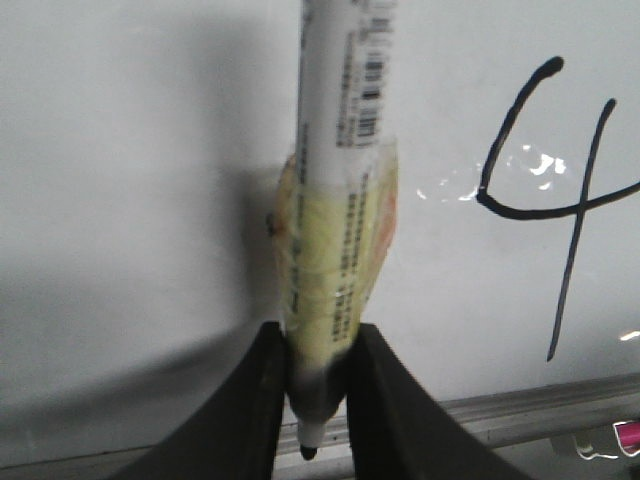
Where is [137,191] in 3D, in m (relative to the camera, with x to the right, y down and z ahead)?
(-0.043, -0.007, 0.117)

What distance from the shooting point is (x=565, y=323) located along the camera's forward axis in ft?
0.605

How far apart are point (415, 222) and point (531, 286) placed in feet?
0.184

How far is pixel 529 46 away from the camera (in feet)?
0.472

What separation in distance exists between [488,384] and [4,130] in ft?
0.547

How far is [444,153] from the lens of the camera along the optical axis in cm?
14.4

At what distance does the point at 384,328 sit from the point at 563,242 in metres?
0.071

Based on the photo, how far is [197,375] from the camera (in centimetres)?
13.6

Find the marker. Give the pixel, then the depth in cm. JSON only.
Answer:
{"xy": [340, 199], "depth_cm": 8.9}

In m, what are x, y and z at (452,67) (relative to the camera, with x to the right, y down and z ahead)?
(0.036, -0.042, 0.137)

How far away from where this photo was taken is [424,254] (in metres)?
0.152

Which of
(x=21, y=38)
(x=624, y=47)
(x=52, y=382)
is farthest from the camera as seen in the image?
(x=624, y=47)

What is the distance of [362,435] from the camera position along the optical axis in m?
0.093

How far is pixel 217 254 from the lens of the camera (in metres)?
0.128

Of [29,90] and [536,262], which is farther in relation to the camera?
[536,262]

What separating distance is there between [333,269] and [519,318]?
0.106 meters

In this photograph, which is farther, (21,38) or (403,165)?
(403,165)

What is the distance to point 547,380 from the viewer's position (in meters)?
0.190
